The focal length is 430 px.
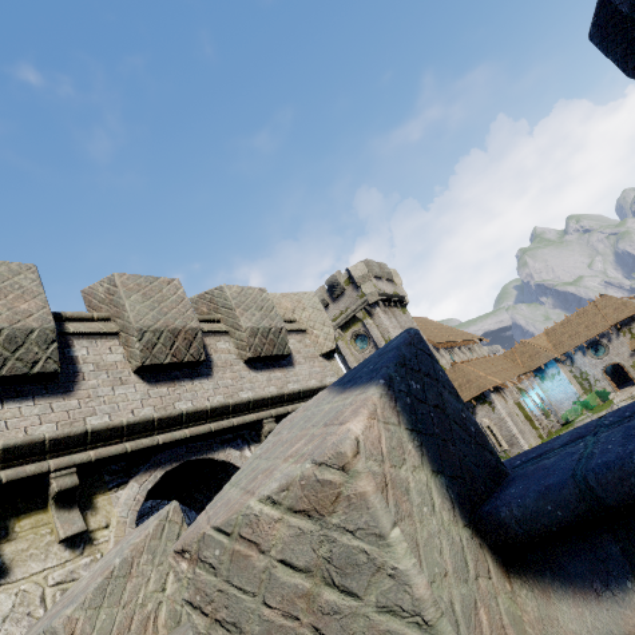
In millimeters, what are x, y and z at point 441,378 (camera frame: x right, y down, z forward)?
(702, 354, 2404)

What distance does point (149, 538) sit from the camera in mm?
3697

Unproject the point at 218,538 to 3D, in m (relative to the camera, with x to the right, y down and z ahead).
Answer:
(-0.45, 1.00, 1.89)

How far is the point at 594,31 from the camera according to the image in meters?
8.19

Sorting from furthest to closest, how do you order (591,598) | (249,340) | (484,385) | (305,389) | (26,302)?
(484,385), (305,389), (249,340), (26,302), (591,598)

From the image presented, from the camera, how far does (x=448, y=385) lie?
241cm

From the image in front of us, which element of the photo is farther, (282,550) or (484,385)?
(484,385)

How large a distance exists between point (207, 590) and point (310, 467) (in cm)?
91

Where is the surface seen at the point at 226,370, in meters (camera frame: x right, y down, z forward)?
(-1.87, 1.12, 8.71)

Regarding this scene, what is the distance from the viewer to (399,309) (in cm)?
3976

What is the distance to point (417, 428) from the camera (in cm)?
188

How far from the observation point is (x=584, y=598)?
4.76ft

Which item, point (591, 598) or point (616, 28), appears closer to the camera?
point (591, 598)

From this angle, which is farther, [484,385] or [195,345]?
[484,385]

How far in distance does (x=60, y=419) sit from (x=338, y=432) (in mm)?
5735

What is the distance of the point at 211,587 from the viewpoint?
191cm

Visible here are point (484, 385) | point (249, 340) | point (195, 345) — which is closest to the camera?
point (195, 345)

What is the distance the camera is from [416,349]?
241cm

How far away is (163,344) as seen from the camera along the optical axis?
7.50 meters

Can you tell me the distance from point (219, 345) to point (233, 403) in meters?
1.39

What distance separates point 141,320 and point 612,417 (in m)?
6.83

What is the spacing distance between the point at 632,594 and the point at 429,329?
149 ft

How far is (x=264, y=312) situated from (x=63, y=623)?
7.39m
